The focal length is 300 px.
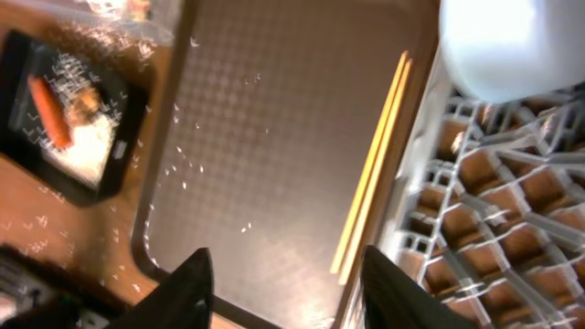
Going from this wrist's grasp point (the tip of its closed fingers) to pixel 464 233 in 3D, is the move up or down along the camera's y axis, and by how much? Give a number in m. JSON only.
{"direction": "down", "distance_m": 0.032}

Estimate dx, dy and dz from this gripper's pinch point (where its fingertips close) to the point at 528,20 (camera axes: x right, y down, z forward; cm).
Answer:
(13.0, -11.2, 6.4)

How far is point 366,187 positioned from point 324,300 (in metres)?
0.133

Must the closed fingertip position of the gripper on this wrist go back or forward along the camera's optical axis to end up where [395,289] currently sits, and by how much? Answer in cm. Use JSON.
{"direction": "back", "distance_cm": 2.2}

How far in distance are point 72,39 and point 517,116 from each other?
1.926 ft

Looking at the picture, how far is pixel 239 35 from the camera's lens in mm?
357

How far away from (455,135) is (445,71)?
0.076m

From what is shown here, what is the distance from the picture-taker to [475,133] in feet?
0.882

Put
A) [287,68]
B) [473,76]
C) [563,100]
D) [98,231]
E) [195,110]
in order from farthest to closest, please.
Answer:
[98,231], [195,110], [287,68], [563,100], [473,76]

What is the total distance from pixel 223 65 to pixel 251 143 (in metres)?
0.105

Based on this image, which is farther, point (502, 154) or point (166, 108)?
point (166, 108)

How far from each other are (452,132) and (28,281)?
61.3 centimetres

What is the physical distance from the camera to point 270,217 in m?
0.345

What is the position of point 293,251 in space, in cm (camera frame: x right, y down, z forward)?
(0.5, 10.1, 33.6)

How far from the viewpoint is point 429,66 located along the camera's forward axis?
28.0 cm

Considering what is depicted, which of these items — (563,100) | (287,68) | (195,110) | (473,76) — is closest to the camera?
(473,76)

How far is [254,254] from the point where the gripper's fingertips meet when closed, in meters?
0.271

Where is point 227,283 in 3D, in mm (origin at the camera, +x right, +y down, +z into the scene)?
(-77, 149, 364)

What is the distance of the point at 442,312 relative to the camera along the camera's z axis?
0.201ft

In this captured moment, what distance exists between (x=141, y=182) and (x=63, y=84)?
21.4 centimetres

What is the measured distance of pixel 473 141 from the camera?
27.0 cm

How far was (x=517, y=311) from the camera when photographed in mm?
266

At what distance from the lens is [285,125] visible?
33.9cm

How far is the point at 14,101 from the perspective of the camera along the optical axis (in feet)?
1.579

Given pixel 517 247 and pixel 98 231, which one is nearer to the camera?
pixel 517 247

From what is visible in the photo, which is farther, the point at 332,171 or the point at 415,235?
the point at 332,171

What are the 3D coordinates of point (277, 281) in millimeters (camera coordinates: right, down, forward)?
(-14, 138, 343)
